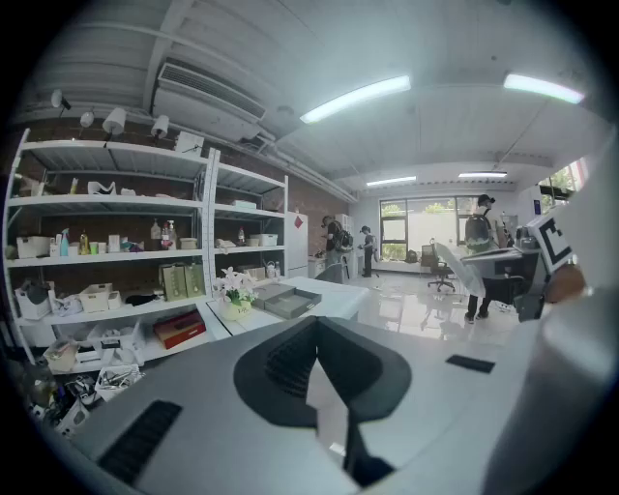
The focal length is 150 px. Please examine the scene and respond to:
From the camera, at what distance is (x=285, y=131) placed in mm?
1874

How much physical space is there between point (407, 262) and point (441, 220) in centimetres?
176.4

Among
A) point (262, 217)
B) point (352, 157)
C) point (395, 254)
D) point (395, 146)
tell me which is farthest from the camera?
point (395, 254)

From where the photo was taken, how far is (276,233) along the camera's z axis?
6.694ft

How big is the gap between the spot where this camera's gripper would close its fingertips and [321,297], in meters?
0.628

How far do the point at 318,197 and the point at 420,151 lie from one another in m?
2.534

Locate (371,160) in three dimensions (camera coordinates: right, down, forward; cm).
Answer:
(133.6, -193.4, 282.0)

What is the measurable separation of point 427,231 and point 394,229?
3.703 feet

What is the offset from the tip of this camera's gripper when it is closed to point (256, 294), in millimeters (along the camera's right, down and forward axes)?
(-216, 127, 415)

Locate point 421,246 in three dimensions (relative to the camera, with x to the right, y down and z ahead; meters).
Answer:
(3.597, -0.038, 4.141)

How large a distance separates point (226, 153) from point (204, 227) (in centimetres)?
139.2

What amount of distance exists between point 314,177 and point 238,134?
1773 millimetres

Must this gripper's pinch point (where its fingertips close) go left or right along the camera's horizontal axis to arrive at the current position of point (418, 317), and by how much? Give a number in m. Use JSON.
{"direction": "right", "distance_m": 1.554}

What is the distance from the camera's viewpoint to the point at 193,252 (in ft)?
3.400

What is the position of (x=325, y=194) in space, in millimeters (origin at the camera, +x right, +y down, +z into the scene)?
(391, -1460, 3918)

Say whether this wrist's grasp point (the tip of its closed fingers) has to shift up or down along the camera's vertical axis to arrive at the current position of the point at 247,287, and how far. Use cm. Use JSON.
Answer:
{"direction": "down", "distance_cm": 9.6}

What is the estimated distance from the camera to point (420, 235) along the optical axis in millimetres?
4148

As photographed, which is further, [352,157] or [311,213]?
[311,213]

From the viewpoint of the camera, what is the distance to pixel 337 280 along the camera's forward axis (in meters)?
1.822

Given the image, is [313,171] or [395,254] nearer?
[313,171]

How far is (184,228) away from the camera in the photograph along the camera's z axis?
139.4 centimetres

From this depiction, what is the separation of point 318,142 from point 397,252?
4200 mm

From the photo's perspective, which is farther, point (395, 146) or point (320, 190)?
point (320, 190)

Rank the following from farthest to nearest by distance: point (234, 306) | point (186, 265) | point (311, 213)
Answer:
point (311, 213), point (186, 265), point (234, 306)

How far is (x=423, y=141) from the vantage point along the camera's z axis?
1885 mm

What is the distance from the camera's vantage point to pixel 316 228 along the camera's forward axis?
360.8cm

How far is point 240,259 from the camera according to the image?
1.999 m
